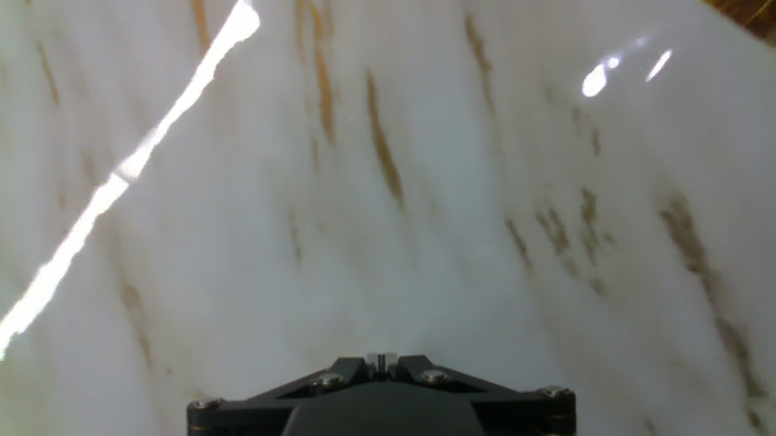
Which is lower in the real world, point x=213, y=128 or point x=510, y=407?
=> point x=213, y=128
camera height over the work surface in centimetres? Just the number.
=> 27.8
